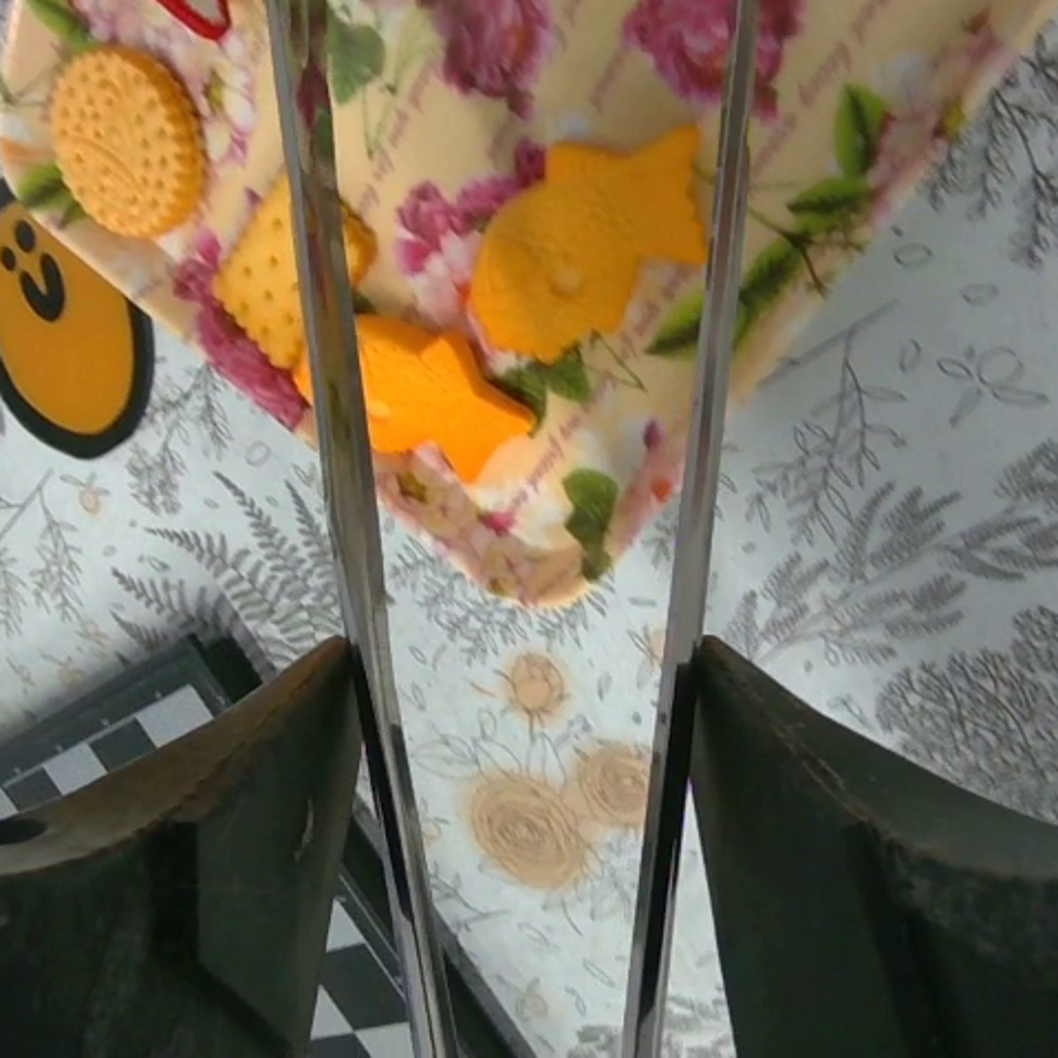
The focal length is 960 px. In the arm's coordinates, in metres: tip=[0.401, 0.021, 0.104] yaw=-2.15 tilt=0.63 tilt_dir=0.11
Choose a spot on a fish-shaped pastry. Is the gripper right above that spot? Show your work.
Fish-shaped pastry: at (605, 219)
Where the gripper would land: (679, 489)
Gap right in the picture ≈ -0.018 m
Gap up in the picture ≈ 0.059 m
Picture right, in the arm's axes = (cos(yaw), sin(yaw)) = (cos(-2.15), sin(-2.15)) = (-0.547, -0.837)
Picture up, in the arm's axes = (-sin(yaw), cos(yaw)) = (0.837, -0.547)
Move = gap right × picture right + gap up × picture up = -0.018 × (-0.547, -0.837) + 0.059 × (0.837, -0.547) = (0.059, -0.017) m
Target = tip + move = (0.401, 0.021) + (0.059, -0.017) = (0.460, 0.004) m
Distance to move = √(0.059² + (-0.017)²) = 0.061 m
Lined up (within 0.02 m)? 0.061 ≥ 0.02, so no
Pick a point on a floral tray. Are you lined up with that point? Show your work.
Floral tray: at (468, 78)
Where the gripper would land: (679, 489)
Gap right in the picture ≈ -0.056 m
Gap up in the picture ≈ 0.088 m
Picture right, in the arm's axes = (cos(yaw), sin(yaw)) = (cos(-2.15), sin(-2.15)) = (-0.547, -0.837)
Picture up, in the arm's axes = (-sin(yaw), cos(yaw)) = (0.837, -0.547)
Move = gap right × picture right + gap up × picture up = -0.056 × (-0.547, -0.837) + 0.088 × (0.837, -0.547) = (0.104, -0.001) m
Target = tip + move = (0.401, 0.021) + (0.104, -0.001) = (0.505, 0.020) m
Distance to move = √(0.104² + (-0.001)²) = 0.104 m
Lined up (within 0.02 m)? 0.104 ≥ 0.02, so no
